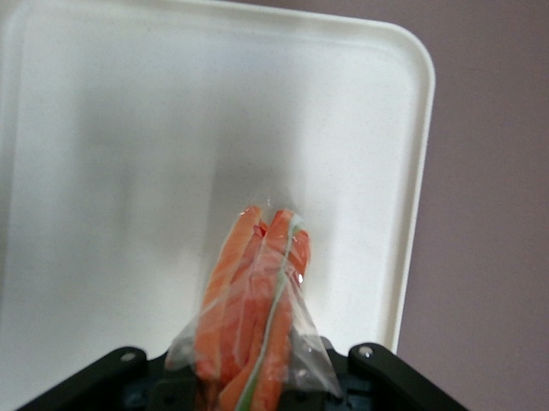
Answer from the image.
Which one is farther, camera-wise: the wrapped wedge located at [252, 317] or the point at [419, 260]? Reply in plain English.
the point at [419, 260]

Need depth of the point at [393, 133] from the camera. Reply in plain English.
It's 0.207 meters away.

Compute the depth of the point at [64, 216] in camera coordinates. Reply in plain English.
Around 0.206 meters.

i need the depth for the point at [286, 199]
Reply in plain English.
Estimated at 0.208 meters.

